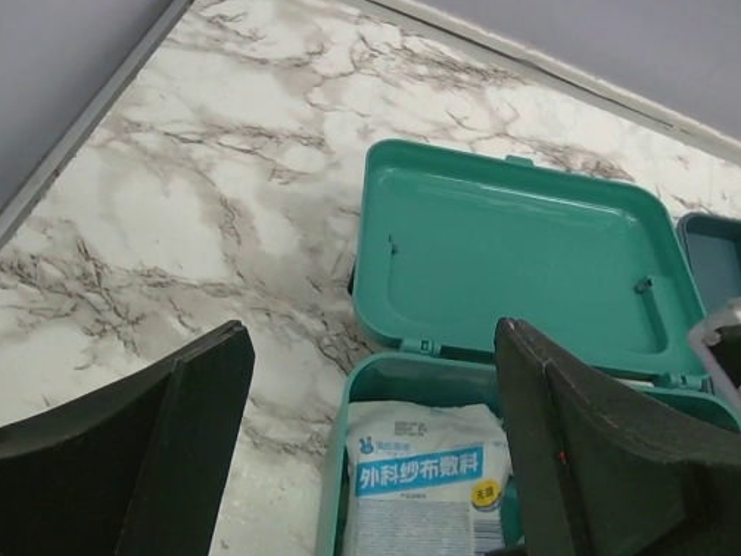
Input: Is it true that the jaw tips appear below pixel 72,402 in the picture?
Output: No.
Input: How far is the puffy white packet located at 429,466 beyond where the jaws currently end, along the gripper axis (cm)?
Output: 3.2 centimetres.
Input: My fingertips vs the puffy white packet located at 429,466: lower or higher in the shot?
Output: Higher.
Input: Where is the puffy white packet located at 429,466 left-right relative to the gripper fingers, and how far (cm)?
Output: 2.3 centimetres to the right.
